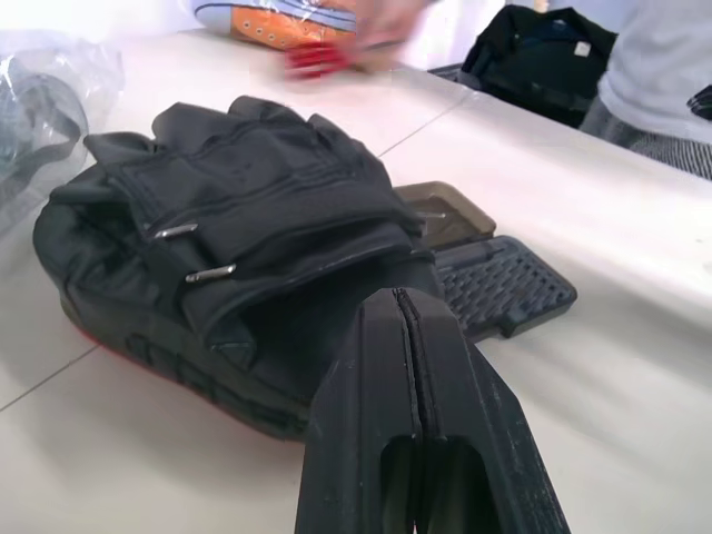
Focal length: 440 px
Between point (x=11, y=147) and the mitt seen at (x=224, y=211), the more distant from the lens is point (x=11, y=147).
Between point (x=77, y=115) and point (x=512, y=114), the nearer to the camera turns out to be point (x=77, y=115).
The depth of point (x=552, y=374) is twenty-seven centimetres.
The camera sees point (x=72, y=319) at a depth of twenty-three centimetres.
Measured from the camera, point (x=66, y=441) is nineteen centimetres away.
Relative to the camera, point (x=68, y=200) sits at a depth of twenty-two centimetres.
